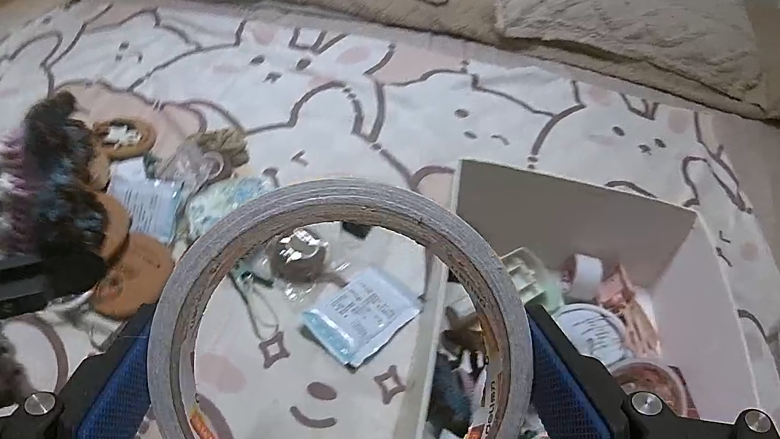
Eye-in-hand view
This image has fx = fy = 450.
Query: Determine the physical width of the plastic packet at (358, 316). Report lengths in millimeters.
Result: 64mm
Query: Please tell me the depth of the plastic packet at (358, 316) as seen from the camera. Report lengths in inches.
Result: 14.9in
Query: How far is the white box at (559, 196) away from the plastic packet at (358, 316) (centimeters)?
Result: 21.2cm
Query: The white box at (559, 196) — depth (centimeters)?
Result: 37.9cm
